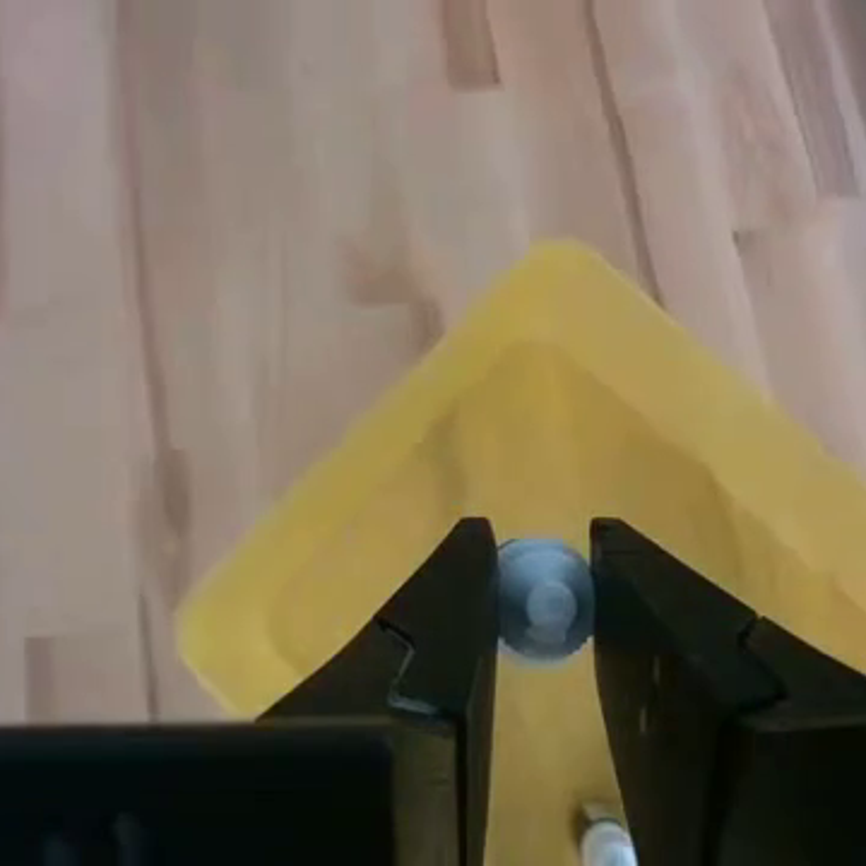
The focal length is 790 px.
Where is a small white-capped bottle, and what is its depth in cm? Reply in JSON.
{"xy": [544, 595], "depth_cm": 9.7}
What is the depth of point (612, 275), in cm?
27.1
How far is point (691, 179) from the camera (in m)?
0.348
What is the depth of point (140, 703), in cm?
29.1
